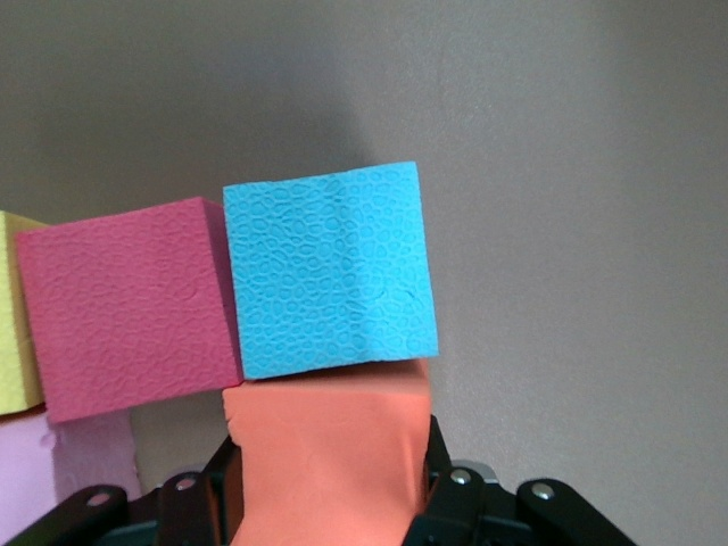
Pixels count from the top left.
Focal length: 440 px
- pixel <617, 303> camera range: 7.6 inches.
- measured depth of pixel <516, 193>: 7.6 inches.
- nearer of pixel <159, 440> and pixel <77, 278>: Pixel <77, 278>.
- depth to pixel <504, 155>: 7.7 inches.
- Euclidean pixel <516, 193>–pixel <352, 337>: 4.3 inches.
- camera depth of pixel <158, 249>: 5.3 inches.
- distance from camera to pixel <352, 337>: 5.1 inches.
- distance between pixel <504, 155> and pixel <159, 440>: 7.8 inches.
